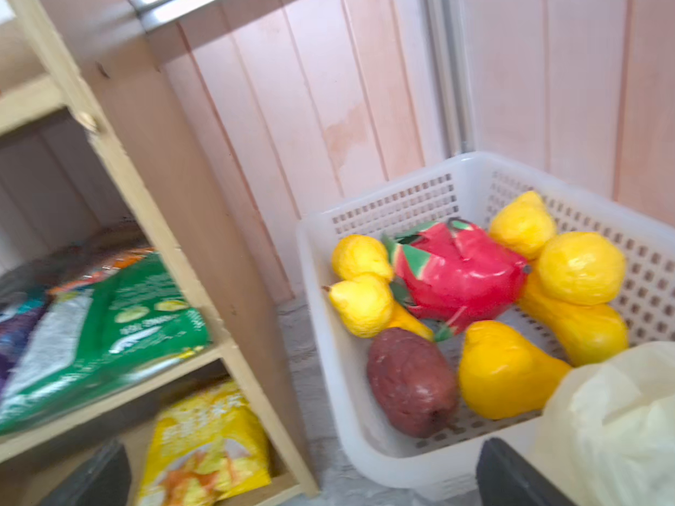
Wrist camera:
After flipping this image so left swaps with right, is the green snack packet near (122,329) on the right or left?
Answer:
right
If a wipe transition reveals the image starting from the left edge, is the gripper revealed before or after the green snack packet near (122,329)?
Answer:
after
